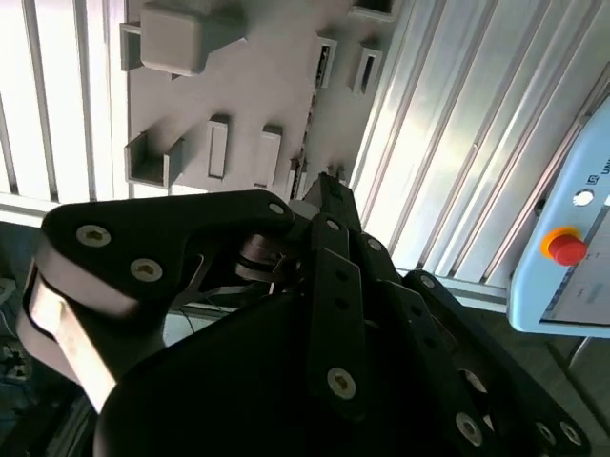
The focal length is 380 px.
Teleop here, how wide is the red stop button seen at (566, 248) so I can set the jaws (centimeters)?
2.8 centimeters
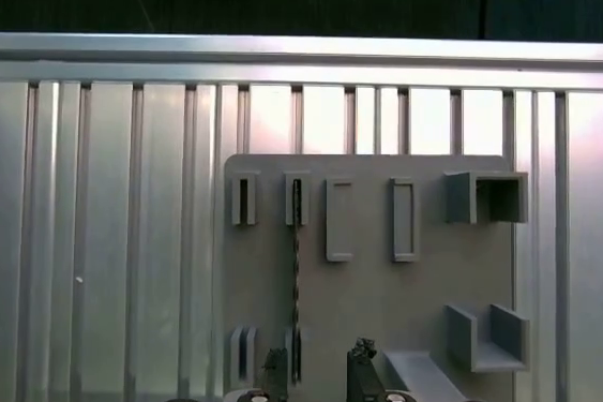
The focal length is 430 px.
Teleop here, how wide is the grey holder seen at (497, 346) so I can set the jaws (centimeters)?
5.1 centimeters
